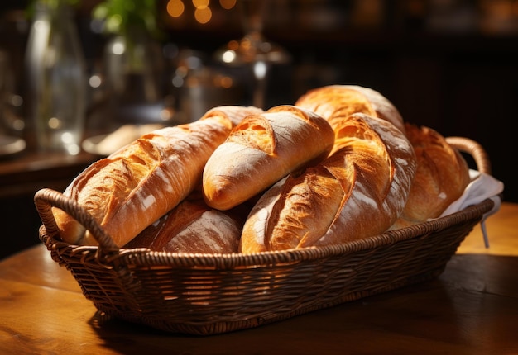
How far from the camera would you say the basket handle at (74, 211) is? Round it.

114 centimetres

